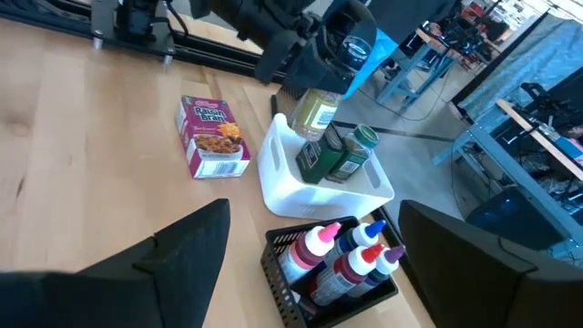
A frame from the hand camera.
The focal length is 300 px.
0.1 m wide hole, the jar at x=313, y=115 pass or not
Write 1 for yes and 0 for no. 1
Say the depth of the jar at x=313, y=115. approximately 15.2 in
